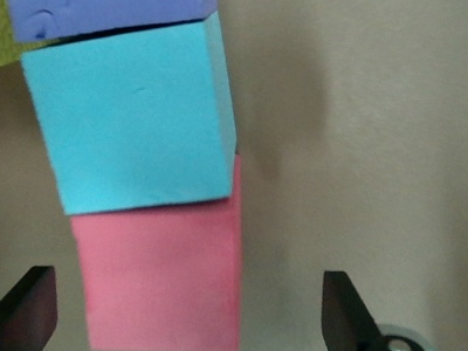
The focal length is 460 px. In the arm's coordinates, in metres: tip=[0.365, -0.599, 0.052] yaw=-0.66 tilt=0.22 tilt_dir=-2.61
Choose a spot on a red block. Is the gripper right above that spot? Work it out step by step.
Red block: at (162, 266)
Going straight down, the gripper lands at: (190, 293)
Gap right in the image ≈ -0.009 m
Gap up in the image ≈ 0.012 m
Image right, in the arm's axes = (cos(yaw), sin(yaw)) = (cos(-0.66), sin(-0.66)) = (0.790, -0.613)
Image up, in the arm's axes = (-sin(yaw), cos(yaw)) = (0.613, 0.790)
Move = gap right × image right + gap up × image up = -0.009 × (0.790, -0.613) + 0.012 × (0.613, 0.790) = (0.000, 0.015) m
New position = tip + move = (0.365, -0.599) + (0.000, 0.015) = (0.365, -0.584) m
Length of the move = √(0.000² + 0.015²) = 0.015 m
Lined up (within 0.02 m)? 0.015 < 0.02, so yes
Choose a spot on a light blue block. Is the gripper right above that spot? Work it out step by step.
Light blue block: at (136, 111)
Going straight down, the gripper lands at: (190, 293)
Gap right in the image ≈ -0.015 m
Gap up in the image ≈ 0.068 m
Image right, in the arm's axes = (cos(yaw), sin(yaw)) = (cos(-0.66), sin(-0.66)) = (0.790, -0.613)
Image up, in the arm's axes = (-sin(yaw), cos(yaw)) = (0.613, 0.790)
Move = gap right × image right + gap up × image up = -0.015 × (0.790, -0.613) + 0.068 × (0.613, 0.790) = (0.030, 0.063) m
New position = tip + move = (0.365, -0.599) + (0.030, 0.063) = (0.395, -0.536) m
Length of the move = √(0.030² + 0.063²) = 0.070 m
Lined up (within 0.02 m)? 0.070 ≥ 0.02, so no
